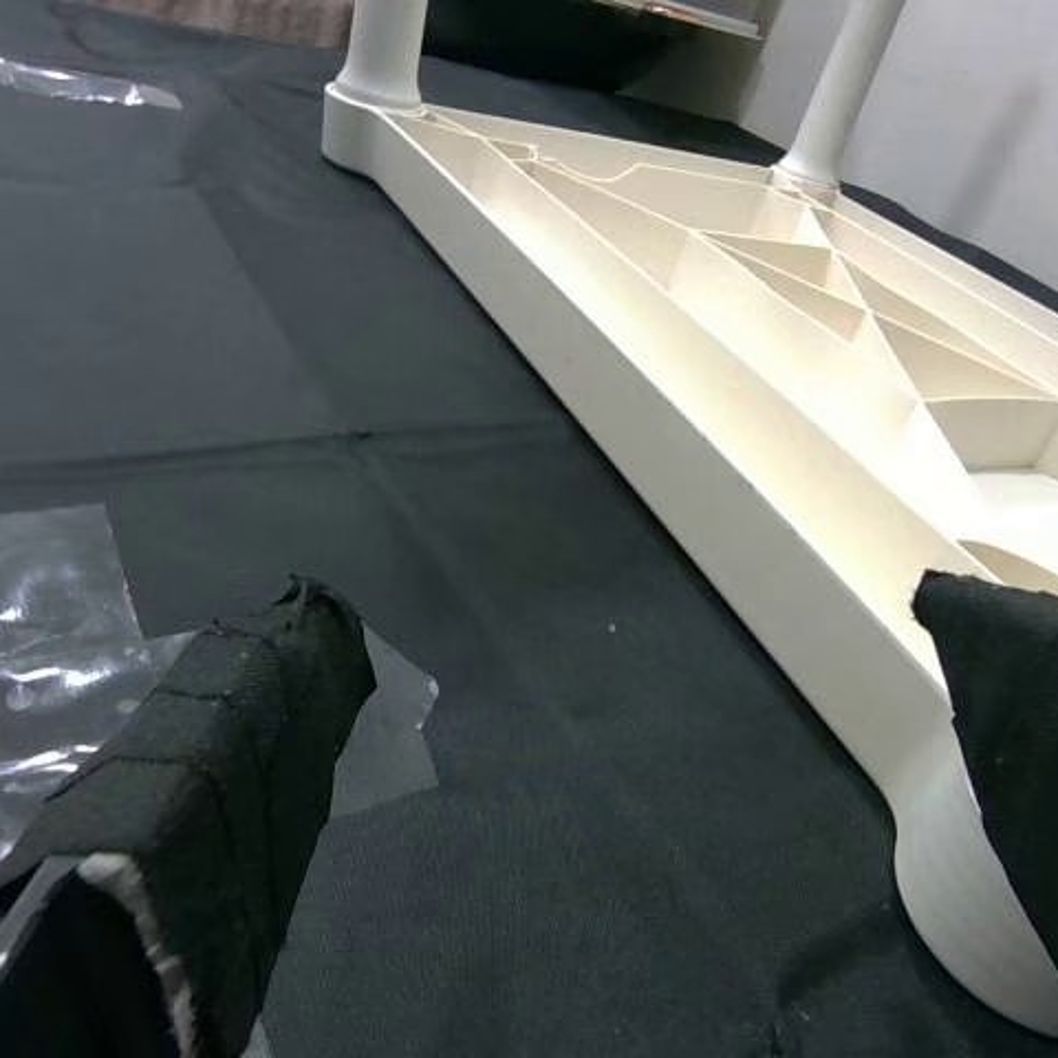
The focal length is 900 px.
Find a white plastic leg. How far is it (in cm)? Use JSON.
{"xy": [386, 38], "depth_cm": 44.8}
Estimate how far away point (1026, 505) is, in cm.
35.2
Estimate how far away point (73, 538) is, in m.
0.192
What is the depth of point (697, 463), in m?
0.250
